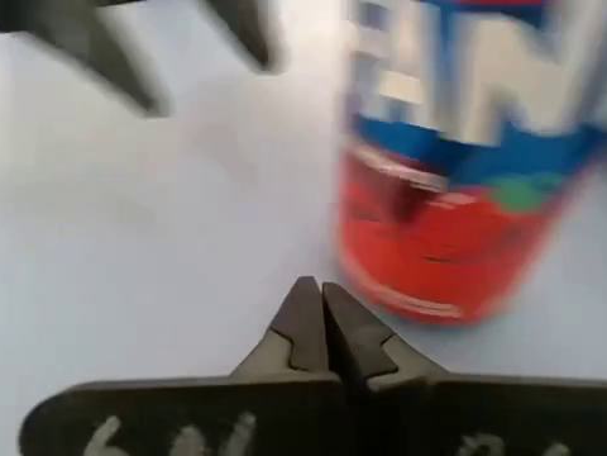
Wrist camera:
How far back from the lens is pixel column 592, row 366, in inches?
5.1 inches.

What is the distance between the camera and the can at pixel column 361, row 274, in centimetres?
12.7 centimetres.

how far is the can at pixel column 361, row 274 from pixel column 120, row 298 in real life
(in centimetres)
8.9 centimetres.

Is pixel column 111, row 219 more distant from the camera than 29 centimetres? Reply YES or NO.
NO.

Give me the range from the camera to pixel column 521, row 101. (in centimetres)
7.8 centimetres.

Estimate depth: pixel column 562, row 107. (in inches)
3.1 inches.

